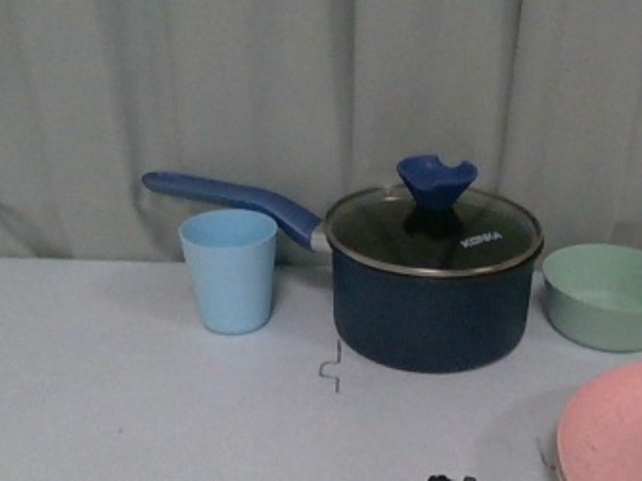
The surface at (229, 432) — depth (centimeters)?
51.1 cm.

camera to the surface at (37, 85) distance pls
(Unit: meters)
0.647 m.

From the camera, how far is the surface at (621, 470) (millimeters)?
454 mm.

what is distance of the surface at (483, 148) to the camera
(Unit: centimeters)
65.2 cm.

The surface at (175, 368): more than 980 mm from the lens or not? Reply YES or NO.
NO.

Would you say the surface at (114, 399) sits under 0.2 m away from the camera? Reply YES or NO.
NO.

